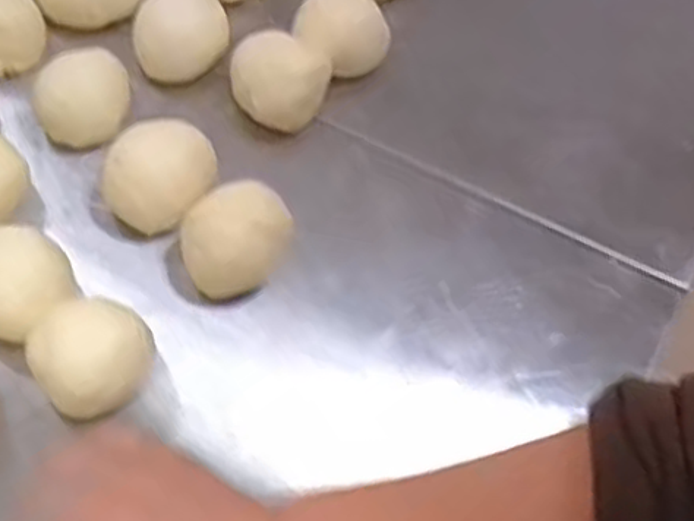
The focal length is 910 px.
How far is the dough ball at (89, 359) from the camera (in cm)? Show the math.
Edges: (43, 390), (144, 322)
Physical size ≈ 6.0 cm
Size in pixels = √((144 − 43)² + (390 − 322)²) = 122 px
Depth = focal length × physical size ÷ size in pixels = 910 × 6.0 ÷ 122 = 44.8 cm
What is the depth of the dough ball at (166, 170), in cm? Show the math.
Edges: (197, 127), (115, 217)
Physical size ≈ 6.8 cm
Size in pixels = √((197 − 115)² + (217 − 127)²) = 122 px
Depth = focal length × physical size ÷ size in pixels = 910 × 6.8 ÷ 122 = 50.7 cm
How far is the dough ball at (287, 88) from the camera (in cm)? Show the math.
Edges: (280, 30), (280, 133)
Physical size ≈ 6.2 cm
Size in pixels = 133 − 30 = 103 px
Depth = focal length × physical size ÷ size in pixels = 910 × 6.2 ÷ 103 = 54.8 cm
